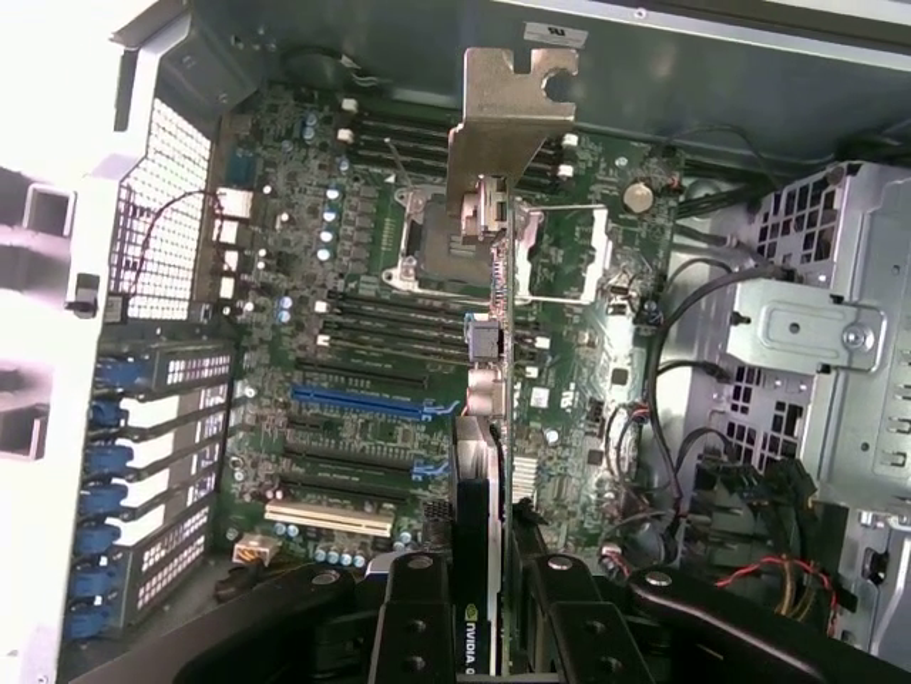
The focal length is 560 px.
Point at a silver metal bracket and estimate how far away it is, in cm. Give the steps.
Pixel: (789, 327)
Opposite edges: (734, 317), (880, 342)
Size in pixels = sqrt((880 - 734)^2 + (342 - 317)^2) = 148 px
Real size ≈ 8.4 cm
Distance from the camera = focal length * real size / size in pixels = 560 * 8.4 / 148 = 31.8 cm
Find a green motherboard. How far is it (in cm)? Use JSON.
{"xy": [365, 281], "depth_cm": 38.1}
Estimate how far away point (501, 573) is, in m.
0.129
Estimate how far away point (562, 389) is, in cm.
38.6
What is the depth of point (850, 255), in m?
0.309
